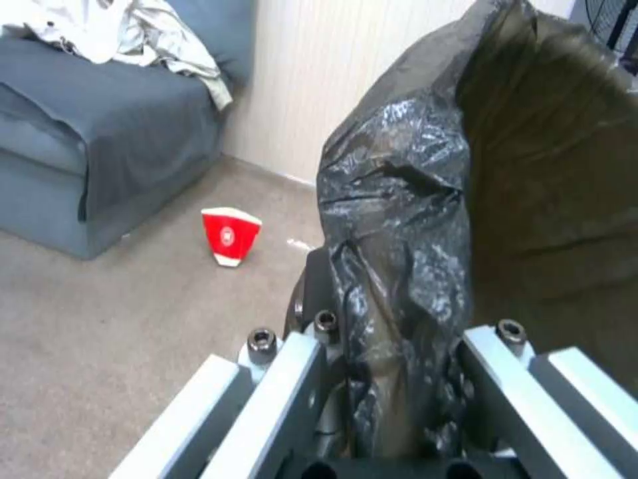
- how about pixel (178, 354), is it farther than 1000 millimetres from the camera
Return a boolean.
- false
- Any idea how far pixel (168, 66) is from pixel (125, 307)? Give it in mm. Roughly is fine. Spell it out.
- five hundred eighty millimetres
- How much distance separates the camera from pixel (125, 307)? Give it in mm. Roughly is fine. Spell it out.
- six hundred seventy-two millimetres
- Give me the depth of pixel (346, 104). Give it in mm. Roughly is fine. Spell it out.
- one thousand two hundred ninety-six millimetres
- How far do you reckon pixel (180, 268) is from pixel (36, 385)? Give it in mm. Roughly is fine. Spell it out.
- three hundred thirty-nine millimetres
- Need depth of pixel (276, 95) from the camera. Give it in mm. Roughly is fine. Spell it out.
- one thousand three hundred millimetres
